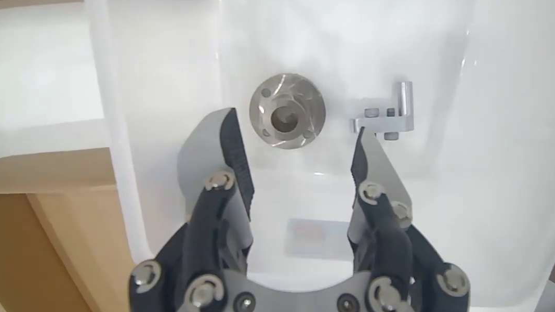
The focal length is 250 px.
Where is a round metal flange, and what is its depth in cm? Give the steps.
Position in the image: (287, 108)
Edges: (249, 111), (325, 111)
Apparent size = 325 - 249 = 76 px
Real size: about 5.3 cm
Distance = focal length * real size / apparent size = 250 * 5.3 / 76 = 17.4 cm
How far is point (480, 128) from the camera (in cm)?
18.1
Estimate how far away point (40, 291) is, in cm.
24.2
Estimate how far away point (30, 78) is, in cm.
18.8
